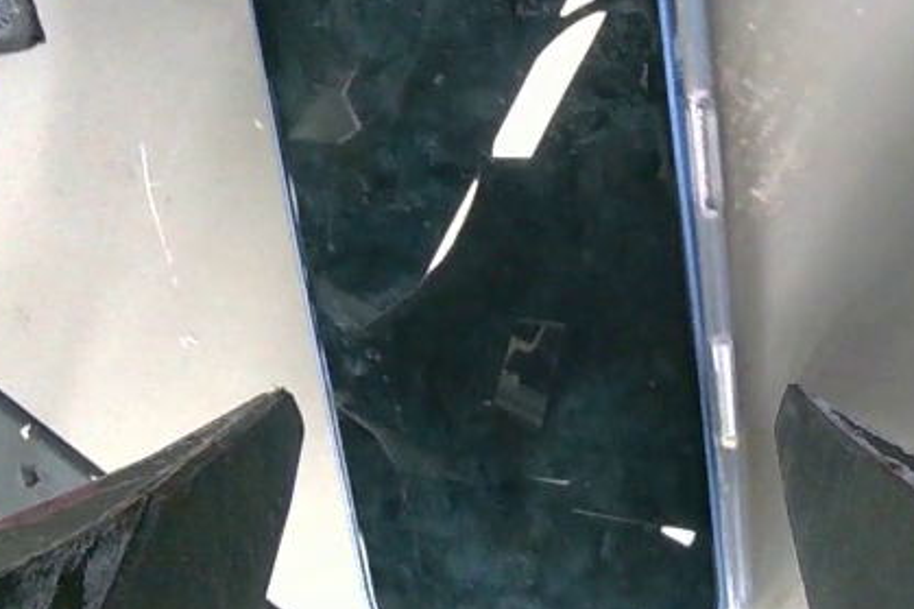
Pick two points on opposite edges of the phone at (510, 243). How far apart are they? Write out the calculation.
Real size ≈ 7.7 cm
Edge pixels: (301, 267), (724, 220)
Size in the image = √((724 − 301)² + (267 − 220)²) = 426 px
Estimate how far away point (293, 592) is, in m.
0.196
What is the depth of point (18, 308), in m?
0.209
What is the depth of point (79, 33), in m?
0.189
